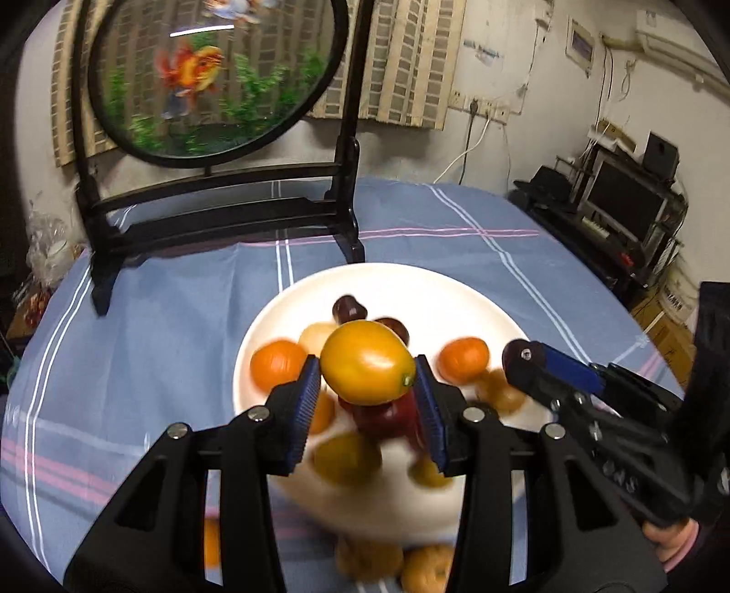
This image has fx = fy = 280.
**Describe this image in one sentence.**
A black two-fingered gripper works over a white dish of assorted fruit on a blue striped cloth, with a round decorative panel on a black stand behind it and a cluttered desk with a monitor off to the right.

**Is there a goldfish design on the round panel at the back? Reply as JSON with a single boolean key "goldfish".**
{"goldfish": true}

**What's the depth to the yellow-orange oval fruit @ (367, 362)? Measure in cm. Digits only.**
10.7

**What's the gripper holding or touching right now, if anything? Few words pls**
a yellow-orange oval fruit

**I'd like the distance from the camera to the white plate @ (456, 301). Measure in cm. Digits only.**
28.3

